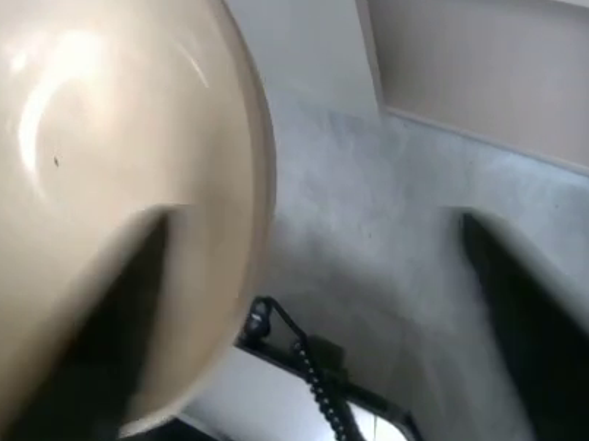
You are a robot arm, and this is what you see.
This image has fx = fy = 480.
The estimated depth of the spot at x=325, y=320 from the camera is 0.682 meters.
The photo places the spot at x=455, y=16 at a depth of 0.539 meters.
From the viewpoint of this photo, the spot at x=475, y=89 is 0.531 meters away.
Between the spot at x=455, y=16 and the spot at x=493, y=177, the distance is 0.217 meters.
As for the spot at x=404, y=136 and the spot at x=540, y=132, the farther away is the spot at x=404, y=136.
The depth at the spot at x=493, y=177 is 0.643 meters.
